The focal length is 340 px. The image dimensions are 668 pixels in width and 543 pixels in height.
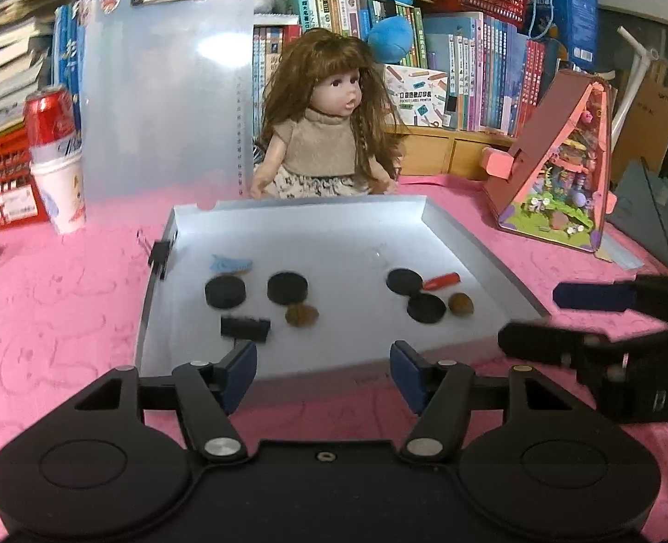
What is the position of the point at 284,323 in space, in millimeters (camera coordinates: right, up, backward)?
(-38, -40, -260)

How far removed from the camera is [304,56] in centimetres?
33.0

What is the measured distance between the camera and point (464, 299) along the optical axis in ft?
0.925

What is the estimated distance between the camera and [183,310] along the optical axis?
25.4cm

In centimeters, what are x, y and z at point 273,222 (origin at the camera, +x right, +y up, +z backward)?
(-6.5, 5.3, -36.8)

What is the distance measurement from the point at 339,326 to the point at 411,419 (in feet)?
0.309

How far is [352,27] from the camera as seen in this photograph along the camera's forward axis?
1.473 feet

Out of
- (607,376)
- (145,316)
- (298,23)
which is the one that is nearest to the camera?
(607,376)

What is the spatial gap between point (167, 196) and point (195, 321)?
211 mm

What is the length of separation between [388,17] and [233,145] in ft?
1.039

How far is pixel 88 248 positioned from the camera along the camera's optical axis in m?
0.319

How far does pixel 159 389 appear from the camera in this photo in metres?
0.085

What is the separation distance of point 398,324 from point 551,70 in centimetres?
66.4

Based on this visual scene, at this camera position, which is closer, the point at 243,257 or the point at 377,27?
the point at 243,257

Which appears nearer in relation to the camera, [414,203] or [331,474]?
[331,474]

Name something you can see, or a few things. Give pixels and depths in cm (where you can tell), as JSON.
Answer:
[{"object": "black binder clip", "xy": [244, 327], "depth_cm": 23.4}, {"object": "shallow grey tray", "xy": [466, 245], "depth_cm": 35.1}, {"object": "red stick", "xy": [441, 280], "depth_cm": 31.3}, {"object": "clear clipboard", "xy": [160, 102]}, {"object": "blue clip", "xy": [231, 264], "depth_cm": 30.0}, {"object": "doll", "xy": [327, 125], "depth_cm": 39.6}]

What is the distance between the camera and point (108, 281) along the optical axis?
27.8 centimetres

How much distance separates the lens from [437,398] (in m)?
0.079
